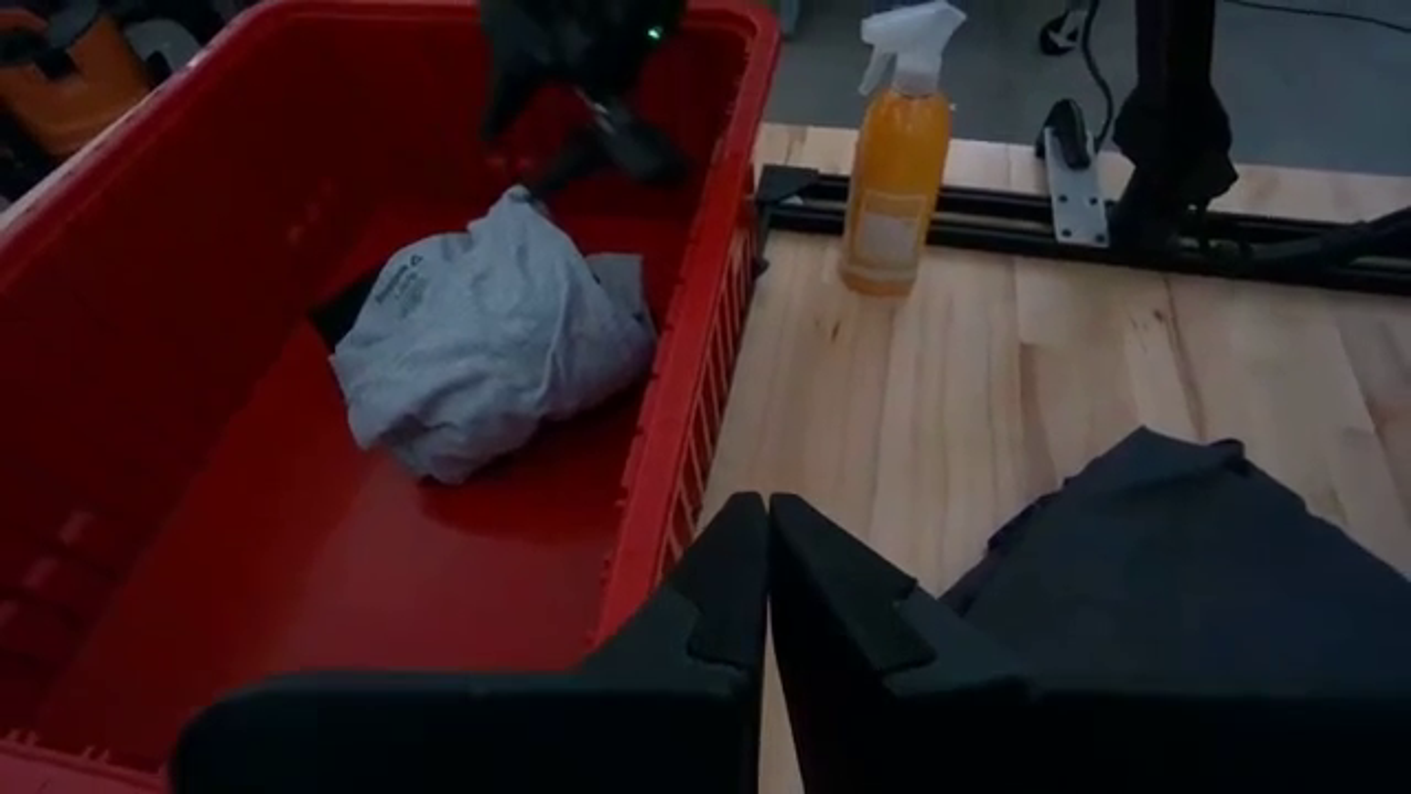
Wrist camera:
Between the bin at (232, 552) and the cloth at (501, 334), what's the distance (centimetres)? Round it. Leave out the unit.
26
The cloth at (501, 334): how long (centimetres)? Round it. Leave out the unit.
23
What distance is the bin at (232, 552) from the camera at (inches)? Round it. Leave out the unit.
20
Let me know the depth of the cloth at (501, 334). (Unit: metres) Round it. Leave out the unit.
0.47
